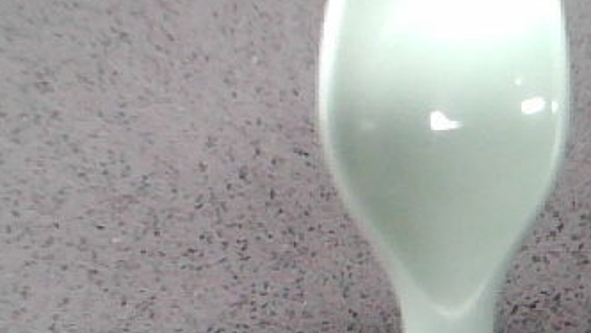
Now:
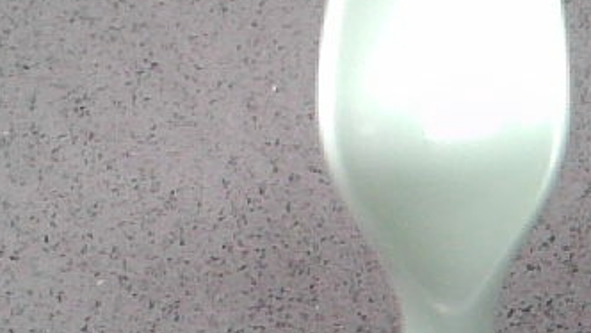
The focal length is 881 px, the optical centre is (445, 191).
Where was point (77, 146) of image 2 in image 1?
[40, 127]
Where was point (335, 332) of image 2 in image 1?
[324, 330]
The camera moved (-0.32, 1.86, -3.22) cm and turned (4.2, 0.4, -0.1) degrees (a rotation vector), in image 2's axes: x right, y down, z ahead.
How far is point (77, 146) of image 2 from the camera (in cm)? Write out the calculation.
Same point in image 1: (40, 127)
Lens distortion: small
Without the rotation = (40, 127) rotated by (-4.2, -0.4, 0.1) degrees = (34, 191)
Disparity in y = 191 - 146 = 45 px
Pixels from centre = 191 - 191 = 0 px
Depth = (focal length * move down - pixels from centre * move ahead) / disparity = (881 * 1.86 - 0 * (-3.22)) / 45 = (1638.66 - 0) / 45 = 1638.66 / 45 = 36.4 cm
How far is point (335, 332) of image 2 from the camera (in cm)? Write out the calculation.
Same point in image 1: (324, 330)
Lens distortion: small
Without the rotation = (324, 330) rotated by (-4.2, -0.4, 0.1) degrees = (316, 397)
Disparity in y = 397 - 332 = 65 px
Pixels from centre = 397 - 191 = 206 px
Depth = (focal length * move down - pixels from centre * move ahead) / disparity = (881 * 1.86 - 206 * (-3.22)) / 65 = (1638.66 - (-663.32)) / 65 = 2301.98 / 65 = 35.4 cm
